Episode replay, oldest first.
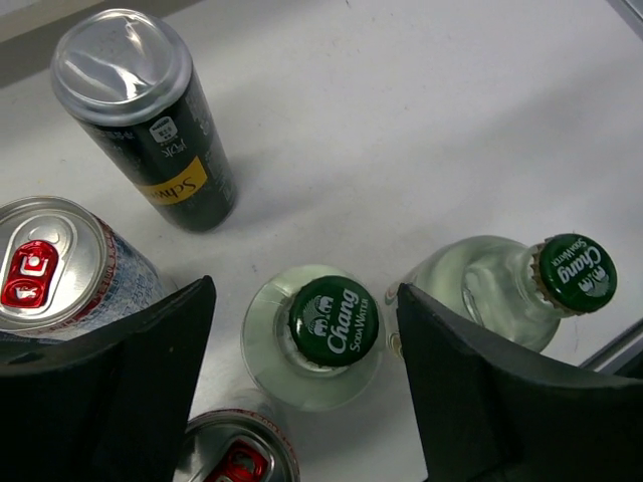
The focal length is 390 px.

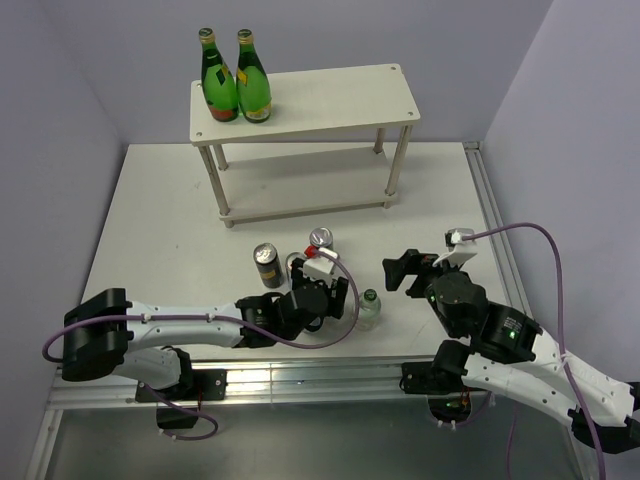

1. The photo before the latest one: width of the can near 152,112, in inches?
2.2 inches
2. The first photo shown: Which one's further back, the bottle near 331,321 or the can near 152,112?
the can
